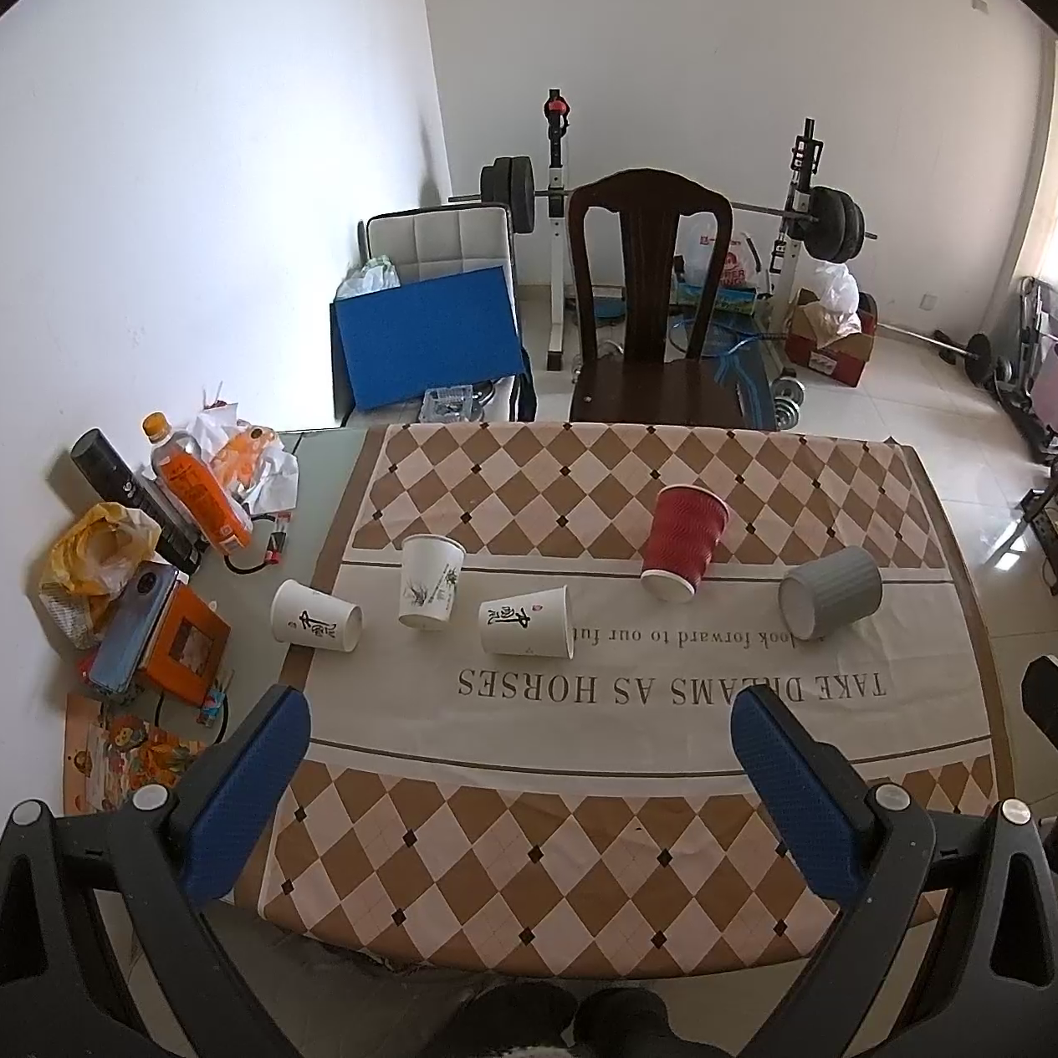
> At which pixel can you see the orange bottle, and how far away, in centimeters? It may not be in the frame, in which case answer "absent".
(196, 484), 53.8 cm
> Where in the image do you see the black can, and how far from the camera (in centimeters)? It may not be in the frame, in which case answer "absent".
(113, 472), 47.0 cm
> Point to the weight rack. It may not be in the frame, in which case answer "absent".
(807, 212)
